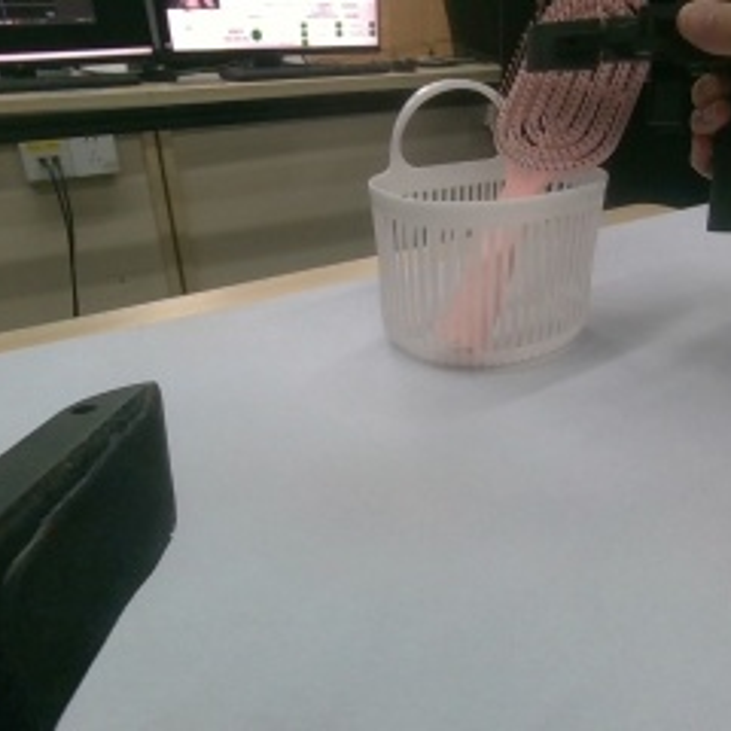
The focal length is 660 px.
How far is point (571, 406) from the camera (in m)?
0.327
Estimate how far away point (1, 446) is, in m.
0.302
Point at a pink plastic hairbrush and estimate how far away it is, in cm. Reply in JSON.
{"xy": [565, 111], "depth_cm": 33.3}
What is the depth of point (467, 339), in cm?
35.0
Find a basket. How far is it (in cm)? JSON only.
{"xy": [485, 260], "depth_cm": 32.7}
